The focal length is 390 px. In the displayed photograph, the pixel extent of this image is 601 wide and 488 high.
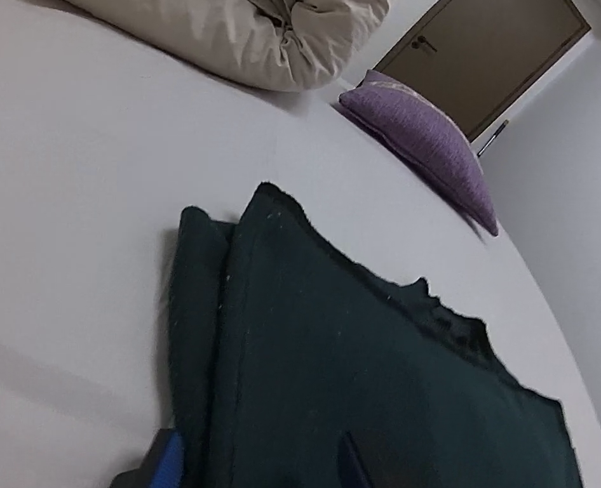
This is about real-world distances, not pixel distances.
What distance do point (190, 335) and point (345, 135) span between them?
0.544 meters

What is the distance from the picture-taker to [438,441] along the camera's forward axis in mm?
200

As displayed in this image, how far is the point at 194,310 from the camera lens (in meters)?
0.161

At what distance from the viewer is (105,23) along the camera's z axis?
1.354ft

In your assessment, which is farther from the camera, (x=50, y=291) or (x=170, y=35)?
(x=170, y=35)

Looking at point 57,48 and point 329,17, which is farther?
point 329,17

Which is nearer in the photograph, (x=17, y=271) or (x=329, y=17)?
(x=17, y=271)

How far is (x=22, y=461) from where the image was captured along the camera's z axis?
8.5cm

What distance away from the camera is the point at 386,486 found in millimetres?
79

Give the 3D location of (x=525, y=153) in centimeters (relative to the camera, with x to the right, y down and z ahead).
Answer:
(159.0, -72.8, 240.6)

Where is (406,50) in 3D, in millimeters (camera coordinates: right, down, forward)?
(791, -1466, 2570)

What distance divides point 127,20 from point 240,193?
0.330 m

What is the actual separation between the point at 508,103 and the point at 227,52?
2.940 metres

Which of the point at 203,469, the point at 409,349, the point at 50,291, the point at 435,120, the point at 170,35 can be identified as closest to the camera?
the point at 203,469

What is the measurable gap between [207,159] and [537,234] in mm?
2249

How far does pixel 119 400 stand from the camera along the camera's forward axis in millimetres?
123

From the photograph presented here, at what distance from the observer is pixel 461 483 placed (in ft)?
0.617

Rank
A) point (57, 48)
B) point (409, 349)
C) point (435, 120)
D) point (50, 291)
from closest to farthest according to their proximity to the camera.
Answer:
point (50, 291), point (409, 349), point (57, 48), point (435, 120)

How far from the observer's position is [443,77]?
2.655 m

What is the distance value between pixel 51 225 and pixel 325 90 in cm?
79.3

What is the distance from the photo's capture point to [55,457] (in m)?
0.093

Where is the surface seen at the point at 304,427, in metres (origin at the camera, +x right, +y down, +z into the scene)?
(0.003, 0.076, 0.150)

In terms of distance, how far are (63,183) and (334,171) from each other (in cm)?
32.0
